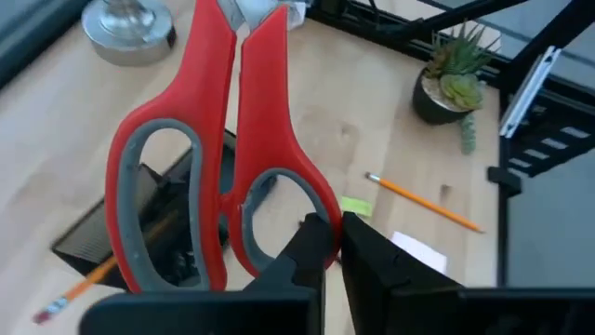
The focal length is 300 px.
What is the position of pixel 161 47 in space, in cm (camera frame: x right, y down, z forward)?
(-21.4, -18.9, 46.1)

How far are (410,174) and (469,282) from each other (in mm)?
165

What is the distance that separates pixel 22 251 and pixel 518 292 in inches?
17.62

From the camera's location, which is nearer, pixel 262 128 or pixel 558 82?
pixel 262 128

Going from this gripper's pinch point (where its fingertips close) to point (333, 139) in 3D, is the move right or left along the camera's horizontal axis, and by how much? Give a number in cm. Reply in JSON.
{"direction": "right", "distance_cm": 4.1}

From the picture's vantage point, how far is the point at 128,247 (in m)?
0.094

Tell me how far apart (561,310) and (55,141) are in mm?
498

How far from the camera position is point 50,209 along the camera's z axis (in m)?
0.351

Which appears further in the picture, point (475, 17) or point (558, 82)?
point (558, 82)

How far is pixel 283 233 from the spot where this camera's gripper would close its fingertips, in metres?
0.284

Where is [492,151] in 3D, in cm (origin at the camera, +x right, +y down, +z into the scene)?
(32.4, -3.2, 50.3)

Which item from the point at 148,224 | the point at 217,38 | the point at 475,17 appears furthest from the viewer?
the point at 475,17

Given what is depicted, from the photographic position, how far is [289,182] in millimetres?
417

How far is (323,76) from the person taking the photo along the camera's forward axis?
51.2 cm

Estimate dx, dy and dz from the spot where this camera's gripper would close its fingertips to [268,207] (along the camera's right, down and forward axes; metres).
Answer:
(-0.052, 0.030, 0.287)

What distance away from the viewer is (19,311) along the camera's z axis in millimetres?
305

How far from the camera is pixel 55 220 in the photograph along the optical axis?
1.139ft

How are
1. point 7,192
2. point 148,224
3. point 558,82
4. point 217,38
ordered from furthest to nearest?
point 558,82 > point 7,192 > point 148,224 > point 217,38

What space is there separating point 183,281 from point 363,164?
0.286m

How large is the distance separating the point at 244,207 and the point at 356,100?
0.440 meters

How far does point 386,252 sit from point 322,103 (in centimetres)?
43.2

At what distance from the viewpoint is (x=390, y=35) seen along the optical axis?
557mm

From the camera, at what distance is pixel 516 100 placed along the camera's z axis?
20.37 inches

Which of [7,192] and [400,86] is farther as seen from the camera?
[400,86]

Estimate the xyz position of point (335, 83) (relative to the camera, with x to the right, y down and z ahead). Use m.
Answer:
(0.060, -0.147, 0.509)

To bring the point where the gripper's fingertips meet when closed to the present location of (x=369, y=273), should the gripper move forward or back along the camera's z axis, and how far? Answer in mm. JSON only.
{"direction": "back", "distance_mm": 41}

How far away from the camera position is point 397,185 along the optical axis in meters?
0.442
